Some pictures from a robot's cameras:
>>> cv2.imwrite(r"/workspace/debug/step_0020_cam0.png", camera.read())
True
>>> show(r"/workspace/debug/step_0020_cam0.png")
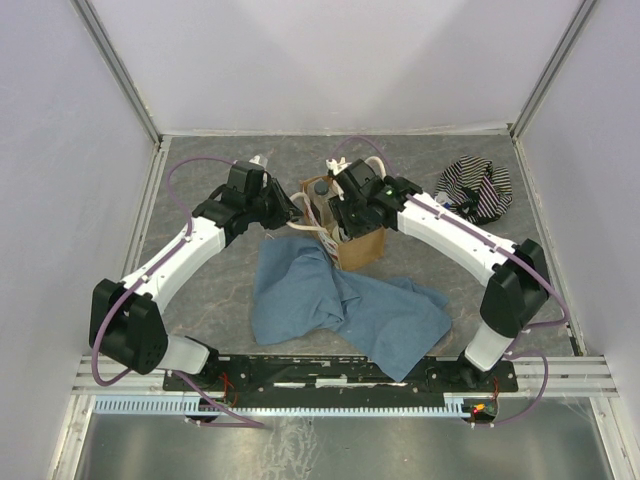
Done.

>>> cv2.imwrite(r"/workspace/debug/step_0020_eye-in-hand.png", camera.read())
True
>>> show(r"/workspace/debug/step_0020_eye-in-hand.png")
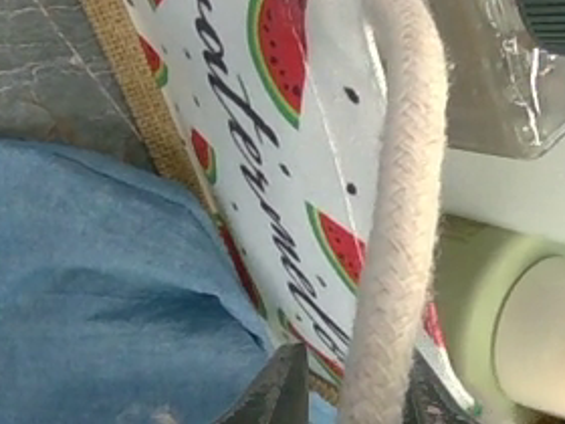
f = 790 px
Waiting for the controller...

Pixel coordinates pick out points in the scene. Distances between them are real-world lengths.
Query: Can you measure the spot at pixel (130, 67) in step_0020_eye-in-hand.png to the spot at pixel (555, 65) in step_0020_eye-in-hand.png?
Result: Approximately 15.9 centimeters
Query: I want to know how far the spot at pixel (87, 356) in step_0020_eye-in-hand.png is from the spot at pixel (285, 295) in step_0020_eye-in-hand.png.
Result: Approximately 6.8 centimeters
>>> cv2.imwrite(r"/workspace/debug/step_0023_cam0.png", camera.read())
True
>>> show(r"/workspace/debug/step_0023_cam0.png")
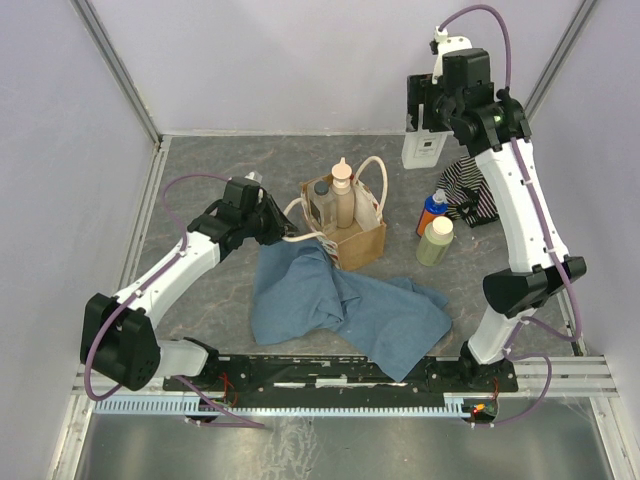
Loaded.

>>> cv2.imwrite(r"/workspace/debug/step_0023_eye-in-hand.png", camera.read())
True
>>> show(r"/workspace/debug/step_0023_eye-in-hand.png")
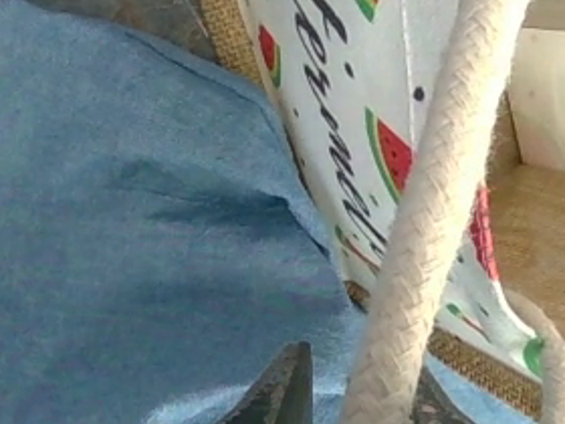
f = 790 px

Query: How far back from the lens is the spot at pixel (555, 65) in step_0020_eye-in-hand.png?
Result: Approximately 16.3 centimeters
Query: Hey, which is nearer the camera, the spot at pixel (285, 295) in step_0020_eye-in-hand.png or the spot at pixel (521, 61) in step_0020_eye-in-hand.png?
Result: The spot at pixel (521, 61) in step_0020_eye-in-hand.png
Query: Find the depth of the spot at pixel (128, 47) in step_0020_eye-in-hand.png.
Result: Approximately 27.5 centimeters
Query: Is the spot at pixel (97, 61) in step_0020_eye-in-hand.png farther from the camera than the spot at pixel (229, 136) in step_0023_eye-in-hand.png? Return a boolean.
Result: True
